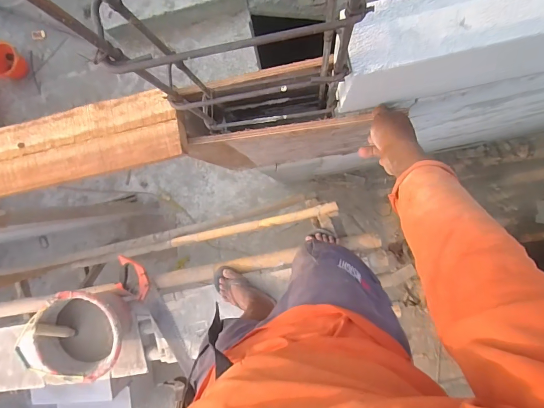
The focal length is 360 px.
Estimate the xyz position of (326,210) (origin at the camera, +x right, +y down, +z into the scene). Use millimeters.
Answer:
(201, 25, 1315)

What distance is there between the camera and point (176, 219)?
2779 millimetres

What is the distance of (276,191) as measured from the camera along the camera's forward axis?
2.759 meters

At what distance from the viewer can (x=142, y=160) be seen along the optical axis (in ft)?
1.851

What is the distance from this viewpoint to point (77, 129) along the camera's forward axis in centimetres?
57.5

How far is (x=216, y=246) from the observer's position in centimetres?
266.3

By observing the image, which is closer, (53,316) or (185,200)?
(53,316)

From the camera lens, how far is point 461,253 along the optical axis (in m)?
0.329

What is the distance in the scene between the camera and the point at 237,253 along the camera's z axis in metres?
2.726

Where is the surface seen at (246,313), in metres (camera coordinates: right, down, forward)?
(-0.076, 0.326, 1.061)

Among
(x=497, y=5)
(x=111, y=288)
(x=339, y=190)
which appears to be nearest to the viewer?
(x=497, y=5)

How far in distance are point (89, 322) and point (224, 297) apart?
17.96 inches

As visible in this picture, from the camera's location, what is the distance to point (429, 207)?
39.0 centimetres

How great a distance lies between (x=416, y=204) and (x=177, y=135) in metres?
0.364

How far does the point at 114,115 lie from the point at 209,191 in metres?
2.227

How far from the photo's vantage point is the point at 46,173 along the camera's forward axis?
0.582 metres

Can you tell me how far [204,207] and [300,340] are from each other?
2.446 meters

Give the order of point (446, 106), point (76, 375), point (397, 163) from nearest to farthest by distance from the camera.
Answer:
point (397, 163) → point (446, 106) → point (76, 375)

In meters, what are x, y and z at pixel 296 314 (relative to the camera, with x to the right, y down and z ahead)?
(0.032, 0.144, 0.466)

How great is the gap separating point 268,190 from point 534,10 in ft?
7.935

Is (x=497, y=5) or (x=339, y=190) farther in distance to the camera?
(x=339, y=190)

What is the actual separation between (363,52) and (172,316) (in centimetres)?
112.5

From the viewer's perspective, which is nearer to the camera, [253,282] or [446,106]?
[446,106]
